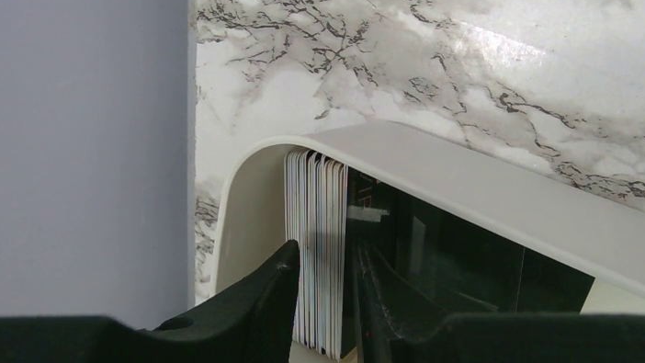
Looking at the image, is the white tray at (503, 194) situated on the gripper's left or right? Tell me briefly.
Right, as far as I can tell.
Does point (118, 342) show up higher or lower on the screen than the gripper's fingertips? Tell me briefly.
In the picture, point (118, 342) appears lower than the gripper's fingertips.
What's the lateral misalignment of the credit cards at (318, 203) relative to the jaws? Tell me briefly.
About 0.003 metres to the left, I think.
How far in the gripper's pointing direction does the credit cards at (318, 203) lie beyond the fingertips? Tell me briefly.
The credit cards at (318, 203) is 0.013 metres ahead.
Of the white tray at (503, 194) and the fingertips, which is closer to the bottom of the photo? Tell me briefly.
The fingertips are nearer the bottom of the photo than the white tray at (503, 194).
